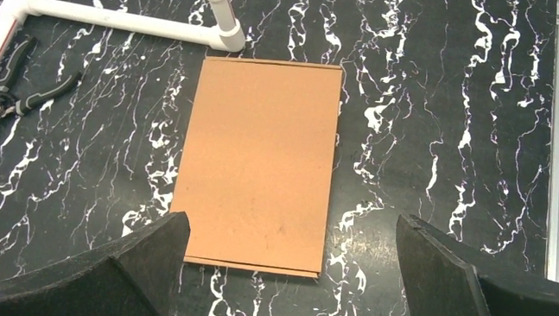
Is point [523, 189] further back in the scene than point [23, 53]? Return a boolean.
Answer:
False
depth from camera for point [57, 179]
Tell me briefly.
Answer:
54.6 cm or so.
I need to know which of point [99, 272] and point [386, 58] is farther from the camera. Answer in a sentence.
Answer:
Point [386, 58] sits farther back.
